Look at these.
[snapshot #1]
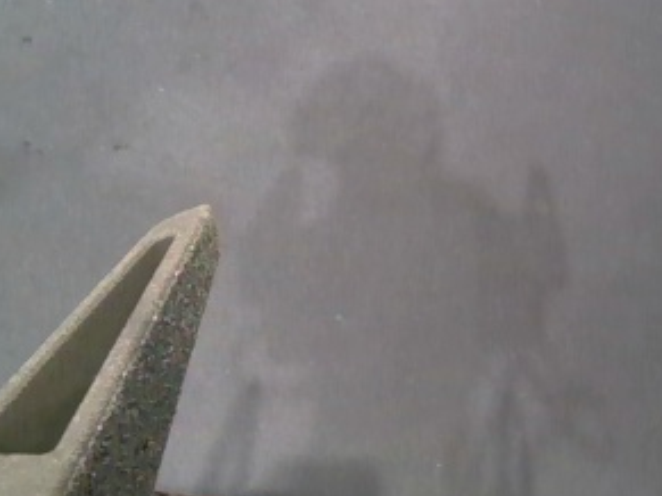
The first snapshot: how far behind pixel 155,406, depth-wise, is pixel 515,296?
19.9 cm farther.
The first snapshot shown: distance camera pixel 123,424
9.1 cm from the camera.
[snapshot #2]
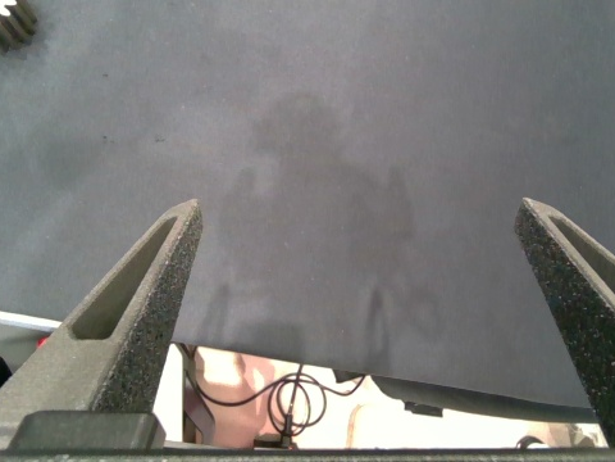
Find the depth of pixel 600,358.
Estimated at 8.4 cm.
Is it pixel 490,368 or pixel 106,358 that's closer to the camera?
Looks like pixel 106,358.
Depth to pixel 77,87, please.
27.9 cm, roughly.
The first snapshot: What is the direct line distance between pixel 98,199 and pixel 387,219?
I'd say 11.2 cm.
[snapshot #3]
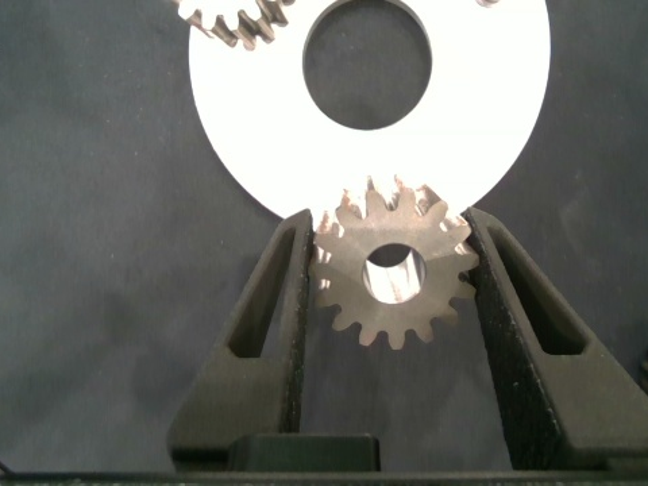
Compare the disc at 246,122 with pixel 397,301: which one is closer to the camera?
Pixel 397,301 is closer.
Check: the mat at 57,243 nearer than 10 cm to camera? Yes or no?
No.
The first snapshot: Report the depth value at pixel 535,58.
That's 32.6 cm.
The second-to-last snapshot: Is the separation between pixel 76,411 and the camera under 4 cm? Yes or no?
No.
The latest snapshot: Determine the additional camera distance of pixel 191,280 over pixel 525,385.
Close to 12.3 cm.
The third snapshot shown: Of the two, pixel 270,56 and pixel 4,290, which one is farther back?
The farther one is pixel 4,290.
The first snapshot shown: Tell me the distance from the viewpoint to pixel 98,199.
29.9 cm.
